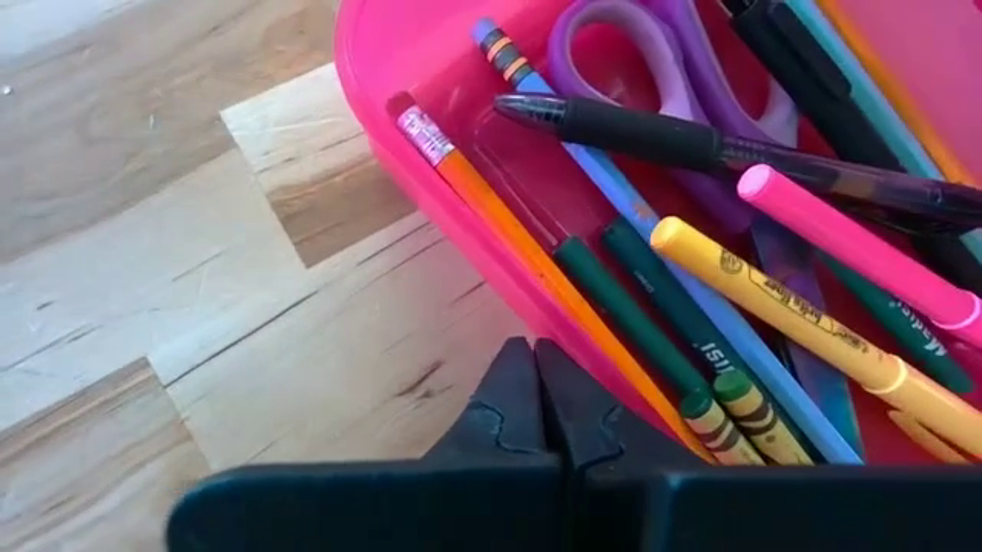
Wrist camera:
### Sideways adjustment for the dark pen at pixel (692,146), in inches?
1.4in to the right.

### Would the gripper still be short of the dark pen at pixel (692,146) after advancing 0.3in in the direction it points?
Yes.

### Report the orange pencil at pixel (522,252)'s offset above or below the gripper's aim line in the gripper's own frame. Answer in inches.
0.9in up.

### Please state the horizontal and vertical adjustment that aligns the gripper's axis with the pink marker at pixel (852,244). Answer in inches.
2.7in to the right; 1.0in up.

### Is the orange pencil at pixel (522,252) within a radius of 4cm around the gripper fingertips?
Yes.

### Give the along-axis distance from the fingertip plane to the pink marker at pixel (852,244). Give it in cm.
About 0.7cm.

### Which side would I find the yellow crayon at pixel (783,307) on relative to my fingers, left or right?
Right.

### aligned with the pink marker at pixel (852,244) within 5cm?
No.

